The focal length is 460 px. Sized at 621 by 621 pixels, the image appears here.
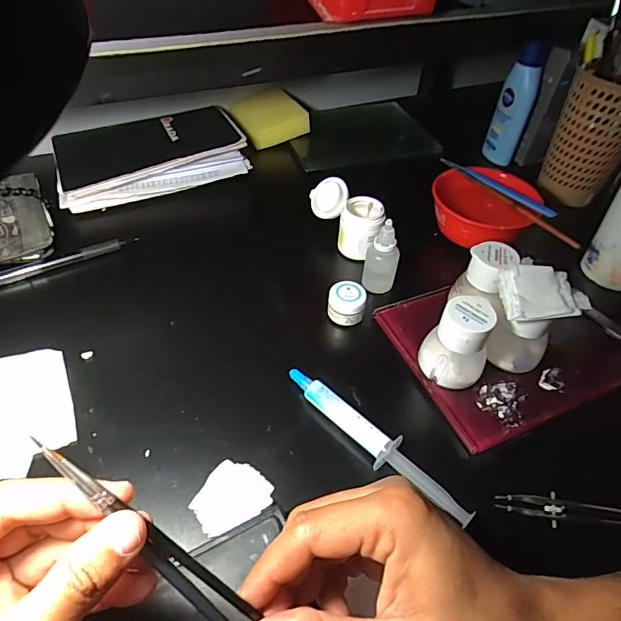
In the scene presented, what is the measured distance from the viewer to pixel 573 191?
0.544 m

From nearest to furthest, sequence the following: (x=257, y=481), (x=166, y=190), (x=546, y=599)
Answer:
(x=546, y=599) < (x=257, y=481) < (x=166, y=190)

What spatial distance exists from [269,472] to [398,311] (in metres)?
0.183

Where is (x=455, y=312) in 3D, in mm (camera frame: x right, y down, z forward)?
(105, 1, 336)

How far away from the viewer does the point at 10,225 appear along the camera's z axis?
437mm

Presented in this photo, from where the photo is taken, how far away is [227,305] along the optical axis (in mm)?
426

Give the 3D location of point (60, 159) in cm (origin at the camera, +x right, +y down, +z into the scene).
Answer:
(-29.0, -17.5, 53.5)

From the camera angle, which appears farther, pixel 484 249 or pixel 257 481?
pixel 484 249

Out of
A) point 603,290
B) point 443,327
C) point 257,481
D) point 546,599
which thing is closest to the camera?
point 546,599

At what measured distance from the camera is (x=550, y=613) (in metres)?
0.199

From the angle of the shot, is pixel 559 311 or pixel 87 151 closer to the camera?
pixel 559 311

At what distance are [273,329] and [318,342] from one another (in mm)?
41

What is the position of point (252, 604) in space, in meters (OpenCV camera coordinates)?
(-0.026, 0.130, 0.204)

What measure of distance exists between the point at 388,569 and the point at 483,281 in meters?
0.248

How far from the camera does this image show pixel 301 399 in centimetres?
36.0

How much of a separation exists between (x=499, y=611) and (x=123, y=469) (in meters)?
0.244

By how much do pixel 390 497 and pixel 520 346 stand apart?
229 mm

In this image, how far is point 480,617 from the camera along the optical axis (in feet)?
0.605

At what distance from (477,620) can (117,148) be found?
560 mm

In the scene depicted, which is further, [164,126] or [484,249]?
[164,126]

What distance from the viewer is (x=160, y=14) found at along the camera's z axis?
524mm

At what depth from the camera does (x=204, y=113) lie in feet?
1.974

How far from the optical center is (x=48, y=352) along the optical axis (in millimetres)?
364
